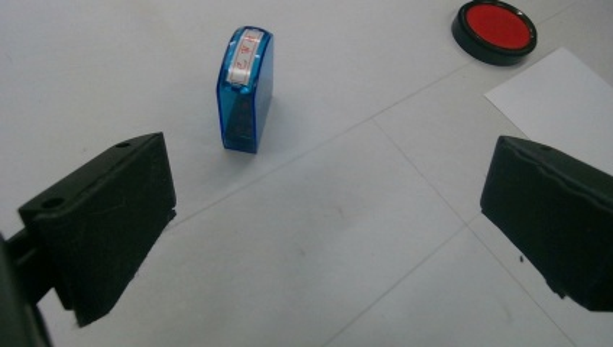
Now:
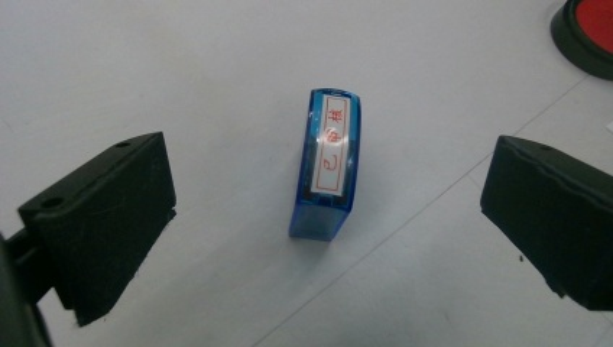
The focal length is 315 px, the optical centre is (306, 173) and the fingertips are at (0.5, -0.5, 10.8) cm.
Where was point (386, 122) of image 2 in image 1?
[312, 78]
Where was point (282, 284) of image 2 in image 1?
[215, 178]
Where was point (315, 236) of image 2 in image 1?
[243, 147]
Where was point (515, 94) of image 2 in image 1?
[417, 67]
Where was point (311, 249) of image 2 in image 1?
[240, 158]
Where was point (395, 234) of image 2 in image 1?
[308, 154]
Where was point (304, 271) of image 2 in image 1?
[232, 172]
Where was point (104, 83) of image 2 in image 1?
[92, 34]
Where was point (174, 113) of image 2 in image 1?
[144, 59]
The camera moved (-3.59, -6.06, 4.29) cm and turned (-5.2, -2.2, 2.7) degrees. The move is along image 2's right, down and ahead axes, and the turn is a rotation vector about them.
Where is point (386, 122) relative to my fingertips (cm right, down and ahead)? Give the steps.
Match in image 1: (312, 78)
Lens distortion: small
Corrected for the turn = (312, 78) rotated by (5.2, 2.2, -2.7) degrees = (319, 45)
Parallax in y = 45 - 122 = -77 px
Pixels from centre = 45 - 173 = -128 px
Depth = (focal length · move down - pixels from centre · move ahead) / parallax = (315 · (-6.06) - (-128) · 4.29) / (-77) = (-1908.9 - (-549.12)) / (-77) = -1359.78 / (-77) = 17.7 cm
Right of the camera = (x - centre x) · depth / focal length = (386 - 306) · 17.7 / 315 = 4.5 cm
Down from the camera = (y - centre y) · depth / focal length = (122 - 173) · 17.7 / 315 = -2.9 cm
From the fingertips = (right, down, depth) - fingertips = (4.5, -2.9, 17.7) - (0.5, -0.5, 10.8) = (4.0, -2.4, 6.9) cm
Between the fingers? no
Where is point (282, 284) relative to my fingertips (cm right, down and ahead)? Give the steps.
Match in image 1: (215, 178)
Lens distortion: small
Corrected for the turn = (215, 178) rotated by (5.2, 2.2, -2.7) degrees = (227, 153)
Parallax in y = 153 - 284 = -131 px
Pixels from centre = 153 - 173 = -20 px
Depth = (focal length · move down - pixels from centre · move ahead) / parallax = (315 · (-6.06) - (-20) · 4.29) / (-131) = (-1908.9 - (-85.8)) / (-131) = -1823.1 / (-131) = 13.9 cm
Right of the camera = (x - centre x) · depth / focal length = (282 - 306) · 13.9 / 315 = -1.1 cm
Down from the camera = (y - centre y) · depth / focal length = (284 - 173) · 13.9 / 315 = 4.9 cm
From the fingertips = (right, down, depth) - fingertips = (-1.1, 4.9, 13.9) - (0.5, -0.5, 10.8) = (-1.6, 5.4, 3.1) cm
Between the fingers? no
